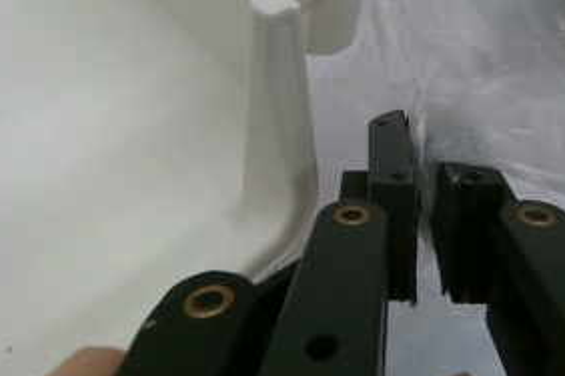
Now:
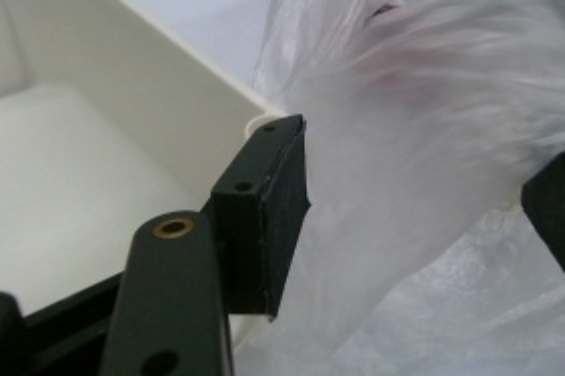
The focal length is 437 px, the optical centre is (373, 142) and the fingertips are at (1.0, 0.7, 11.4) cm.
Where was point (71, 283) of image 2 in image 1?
[85, 175]
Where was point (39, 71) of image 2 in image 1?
out of view
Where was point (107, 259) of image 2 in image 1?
[132, 154]
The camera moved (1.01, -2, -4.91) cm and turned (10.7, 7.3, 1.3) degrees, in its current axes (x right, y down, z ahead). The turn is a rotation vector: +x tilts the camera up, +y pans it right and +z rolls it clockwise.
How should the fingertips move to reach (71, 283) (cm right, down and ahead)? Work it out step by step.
Match in image 1: (85, 175)
Lens distortion: small
Without the rotation = (85, 175) rotated by (-10.7, -7.3, -1.3) degrees = (-14, 276)
Parallax in x = -14 − 71 = -85 px
Pixels from centre = -14 − 373 = -387 px
Depth = (focal length × move right − pixels from centre × move ahead) / parallax = (437 × 1.01 − (-387) × (-4.91)) / (-85) = (441.37 − 1900.17) / (-85) = -1458.8 / (-85) = 17.2 cm
Right of the camera = (x − centre x) × depth / focal length = (71 − 373) × 17.2 / 437 = -11.9 cm
Down from the camera = (y − centre y) × depth / focal length = (283 − 142) × 17.2 / 437 = 5.5 cm
From the fingertips = (right, down, depth) − fingertips = (-11.9, 5.5, 17.2) − (1.0, 0.7, 11.4) = (-12.9, 4.8, 5.8) cm
Between the fingers? no
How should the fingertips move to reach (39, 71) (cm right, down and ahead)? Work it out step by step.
Match in image 1: out of view, so can't triangulate
Depth by eye ≈ 23.3 cm
Right of the camera ≈ -18.0 cm
Down from the camera ≈ -3.9 cm
From the fingertips = (right, down, depth) − fingertips = (-18.0, -3.9, 23.3) − (1.0, 0.7, 11.4) = (-19.0, -4.6, 11.9) cm
Between the fingers? no
